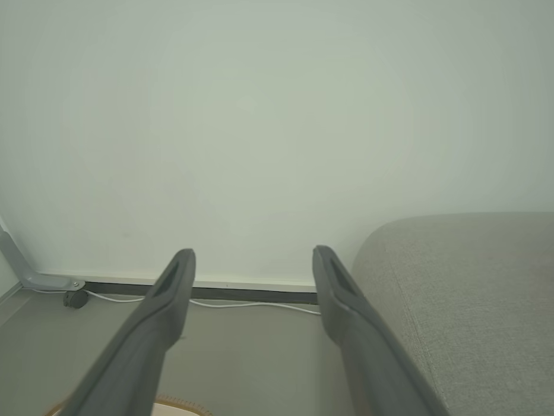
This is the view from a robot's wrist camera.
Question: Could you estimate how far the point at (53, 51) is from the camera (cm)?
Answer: About 56.3 cm.

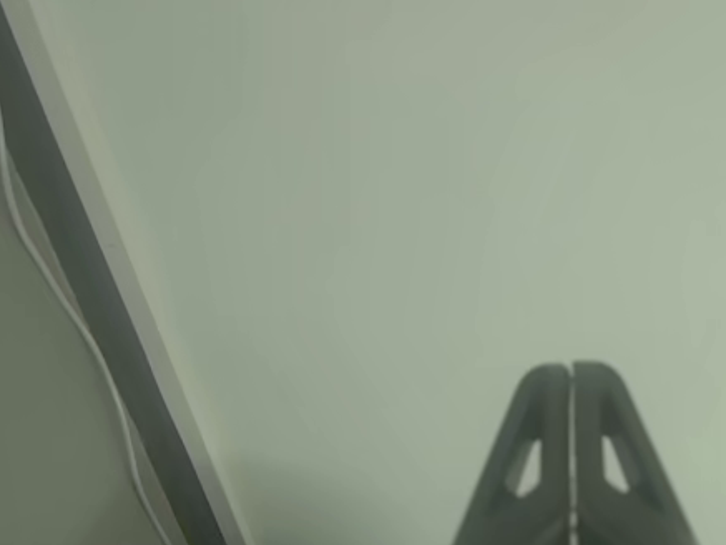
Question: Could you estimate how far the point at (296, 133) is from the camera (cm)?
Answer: About 71.5 cm.

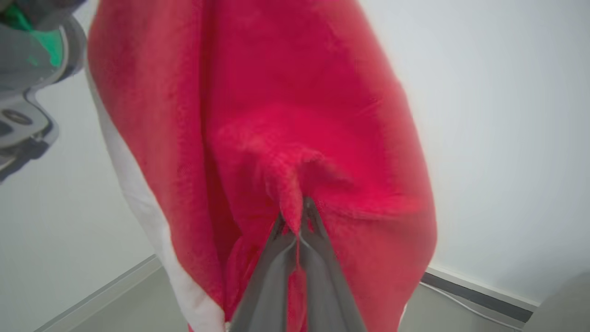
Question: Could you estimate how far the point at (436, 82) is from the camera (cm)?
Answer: About 46.4 cm.

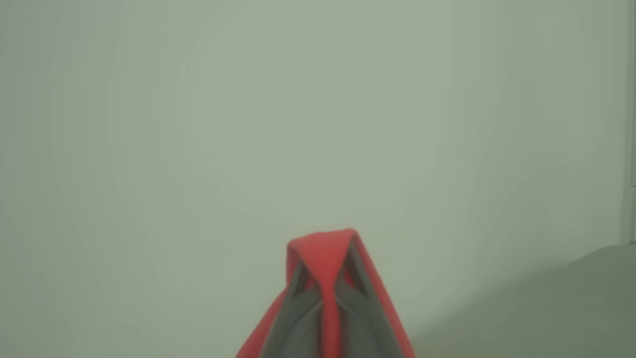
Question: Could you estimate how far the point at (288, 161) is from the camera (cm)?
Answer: About 63.3 cm.

